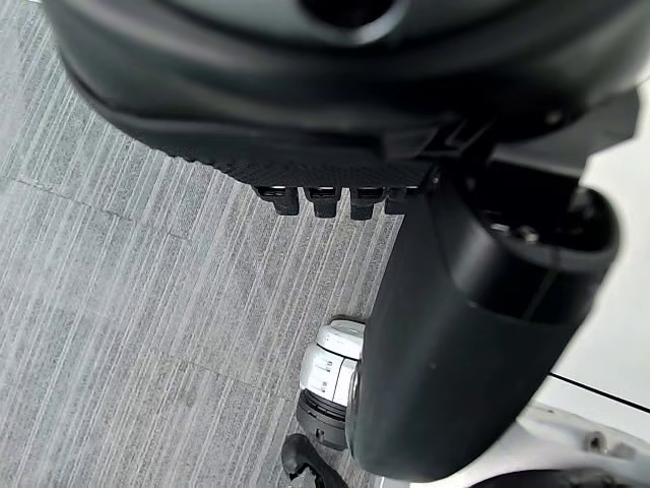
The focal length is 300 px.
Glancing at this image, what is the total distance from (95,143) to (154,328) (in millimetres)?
416

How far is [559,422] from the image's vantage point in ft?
0.395

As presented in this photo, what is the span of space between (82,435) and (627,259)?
953mm

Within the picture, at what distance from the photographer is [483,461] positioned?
112 millimetres

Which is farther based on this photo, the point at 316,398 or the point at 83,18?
the point at 316,398

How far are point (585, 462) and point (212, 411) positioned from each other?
645 mm

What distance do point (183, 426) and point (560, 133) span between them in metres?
0.743

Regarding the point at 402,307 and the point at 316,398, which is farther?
the point at 316,398

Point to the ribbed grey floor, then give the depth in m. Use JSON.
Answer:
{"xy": [151, 305], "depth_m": 0.627}

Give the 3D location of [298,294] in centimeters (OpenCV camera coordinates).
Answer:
(-8.0, 7.0, 62.2)

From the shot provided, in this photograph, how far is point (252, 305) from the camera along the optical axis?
623 millimetres

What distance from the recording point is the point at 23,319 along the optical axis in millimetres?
632

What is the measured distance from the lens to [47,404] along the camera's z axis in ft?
2.038

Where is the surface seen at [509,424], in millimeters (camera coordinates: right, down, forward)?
(38, 37, 68)

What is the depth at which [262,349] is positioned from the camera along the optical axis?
0.616m

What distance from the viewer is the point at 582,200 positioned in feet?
0.179

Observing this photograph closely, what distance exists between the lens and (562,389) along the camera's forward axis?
0.370 m

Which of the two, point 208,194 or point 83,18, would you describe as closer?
point 83,18
